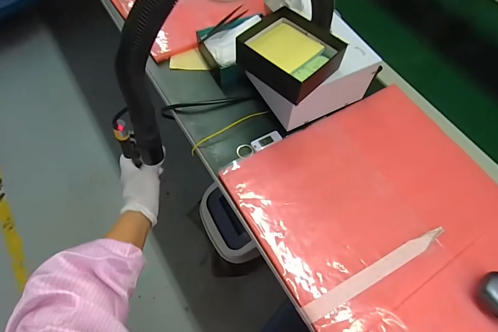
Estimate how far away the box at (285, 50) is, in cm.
38.8
